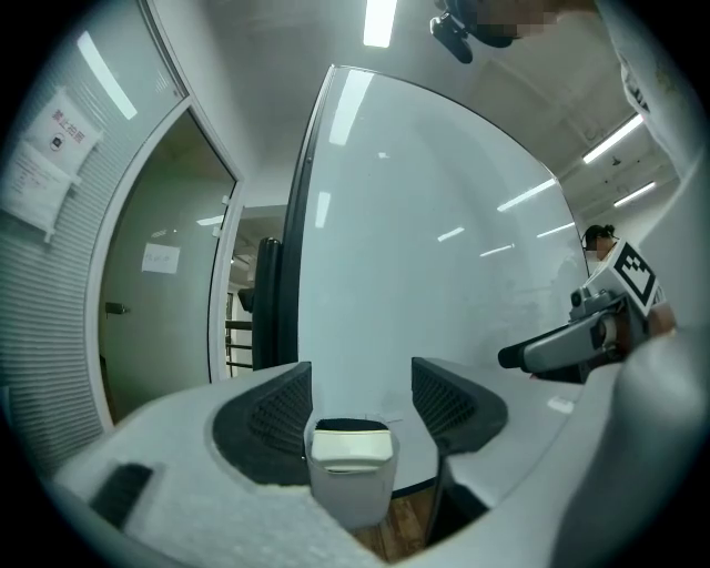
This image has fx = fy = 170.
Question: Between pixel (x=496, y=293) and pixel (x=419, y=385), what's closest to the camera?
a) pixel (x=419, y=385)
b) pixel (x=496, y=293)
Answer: a) pixel (x=419, y=385)

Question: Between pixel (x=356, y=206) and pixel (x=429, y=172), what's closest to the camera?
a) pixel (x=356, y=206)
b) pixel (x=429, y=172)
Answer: a) pixel (x=356, y=206)

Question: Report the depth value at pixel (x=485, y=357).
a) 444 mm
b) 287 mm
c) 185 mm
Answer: c) 185 mm

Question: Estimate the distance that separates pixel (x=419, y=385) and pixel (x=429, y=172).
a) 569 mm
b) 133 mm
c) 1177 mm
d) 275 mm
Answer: d) 275 mm

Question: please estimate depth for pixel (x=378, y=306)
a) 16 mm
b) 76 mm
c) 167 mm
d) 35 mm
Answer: c) 167 mm

